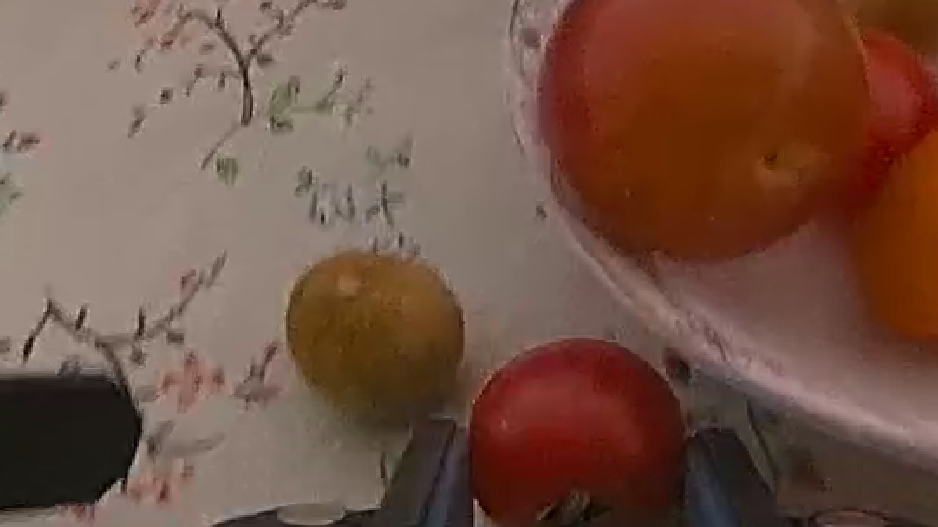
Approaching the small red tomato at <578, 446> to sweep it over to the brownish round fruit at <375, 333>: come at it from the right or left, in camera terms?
right
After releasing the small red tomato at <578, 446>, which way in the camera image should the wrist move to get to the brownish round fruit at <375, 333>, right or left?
left
